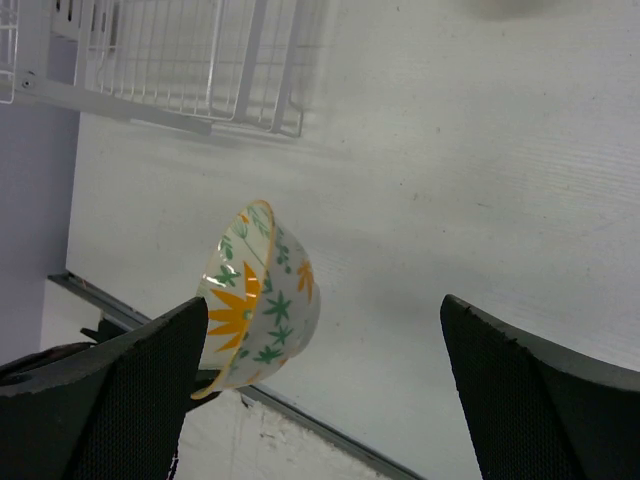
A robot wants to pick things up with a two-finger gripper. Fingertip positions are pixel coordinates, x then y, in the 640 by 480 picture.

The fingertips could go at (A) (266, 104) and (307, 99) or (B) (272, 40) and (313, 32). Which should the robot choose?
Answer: A

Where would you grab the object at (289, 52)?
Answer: [[275, 93], [297, 87]]

